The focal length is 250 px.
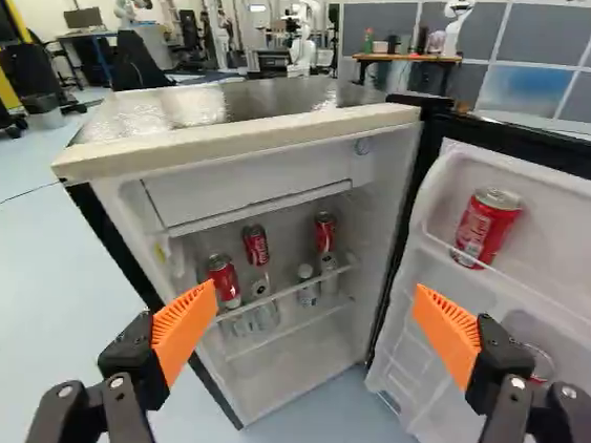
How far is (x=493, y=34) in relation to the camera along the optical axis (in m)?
2.525

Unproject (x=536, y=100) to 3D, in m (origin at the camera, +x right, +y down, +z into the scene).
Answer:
(2.787, -1.407, 2.671)

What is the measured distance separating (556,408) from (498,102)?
3.904 m

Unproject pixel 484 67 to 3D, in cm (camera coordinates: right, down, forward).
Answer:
(213.5, -174.1, 269.9)

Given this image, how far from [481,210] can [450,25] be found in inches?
116.37

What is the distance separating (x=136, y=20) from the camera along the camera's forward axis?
18.088 ft

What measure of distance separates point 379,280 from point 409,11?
10.659 ft

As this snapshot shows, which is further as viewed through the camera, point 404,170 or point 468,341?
point 404,170

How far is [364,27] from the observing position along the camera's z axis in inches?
111.00

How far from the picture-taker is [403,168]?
422 mm

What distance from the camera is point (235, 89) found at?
1.647 ft

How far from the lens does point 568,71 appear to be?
7.973ft

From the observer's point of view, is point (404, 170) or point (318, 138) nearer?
point (318, 138)

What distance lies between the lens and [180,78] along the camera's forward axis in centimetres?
617.8

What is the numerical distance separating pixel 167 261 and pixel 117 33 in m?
6.218

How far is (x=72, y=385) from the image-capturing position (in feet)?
0.346

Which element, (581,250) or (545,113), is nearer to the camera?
(581,250)

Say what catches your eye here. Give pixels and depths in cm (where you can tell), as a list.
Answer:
- small pale bottle (309, 289)
- door (581, 207): 24.3 cm
- red can (223, 277): 54.6 cm
- shelf (343, 269): 64.4 cm
- open fridge (250, 144): 29.3 cm
